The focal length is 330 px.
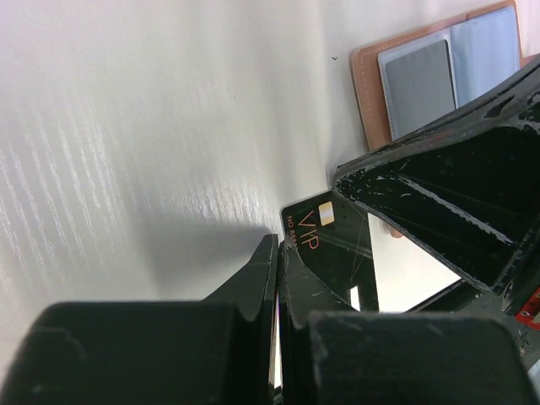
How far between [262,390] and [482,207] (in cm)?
10.0

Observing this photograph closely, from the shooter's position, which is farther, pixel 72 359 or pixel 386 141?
pixel 386 141

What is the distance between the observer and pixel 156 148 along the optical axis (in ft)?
0.395

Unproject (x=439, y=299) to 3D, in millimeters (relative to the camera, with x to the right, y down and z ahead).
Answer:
(117, 68, 231)

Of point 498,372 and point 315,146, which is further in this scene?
point 315,146

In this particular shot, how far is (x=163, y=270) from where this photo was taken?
12.8cm

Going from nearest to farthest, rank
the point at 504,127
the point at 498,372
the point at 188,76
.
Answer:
the point at 498,372 < the point at 504,127 < the point at 188,76

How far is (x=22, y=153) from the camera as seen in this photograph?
0.101 metres

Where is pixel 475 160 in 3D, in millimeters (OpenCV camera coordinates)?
(70, -15, 113)

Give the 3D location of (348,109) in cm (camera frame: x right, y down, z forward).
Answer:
(3.7, -4.7, 16.4)

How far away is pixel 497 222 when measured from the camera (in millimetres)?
117

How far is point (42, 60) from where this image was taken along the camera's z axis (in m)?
0.100

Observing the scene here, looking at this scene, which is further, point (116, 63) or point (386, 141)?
point (386, 141)

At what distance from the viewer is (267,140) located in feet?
0.470

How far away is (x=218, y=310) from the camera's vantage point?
0.035 m

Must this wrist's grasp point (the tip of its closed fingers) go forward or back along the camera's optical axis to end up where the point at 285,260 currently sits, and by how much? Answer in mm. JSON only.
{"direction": "back", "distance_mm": 38}

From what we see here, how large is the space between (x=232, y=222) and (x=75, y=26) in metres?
0.087

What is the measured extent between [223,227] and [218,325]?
106mm

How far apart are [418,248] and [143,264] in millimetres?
165

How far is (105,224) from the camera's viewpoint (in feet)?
0.378

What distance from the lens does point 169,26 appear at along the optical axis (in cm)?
11.7

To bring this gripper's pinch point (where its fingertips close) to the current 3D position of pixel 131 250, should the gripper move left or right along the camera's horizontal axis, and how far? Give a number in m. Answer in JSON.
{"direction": "left", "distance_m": 0.054}

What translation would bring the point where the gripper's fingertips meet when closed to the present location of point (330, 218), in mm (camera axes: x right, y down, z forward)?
(28, -11, 20)

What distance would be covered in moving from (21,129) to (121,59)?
38mm

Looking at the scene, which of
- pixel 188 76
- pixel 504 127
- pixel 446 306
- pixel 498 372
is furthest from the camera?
pixel 446 306

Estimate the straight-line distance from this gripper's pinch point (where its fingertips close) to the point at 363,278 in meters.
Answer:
0.068
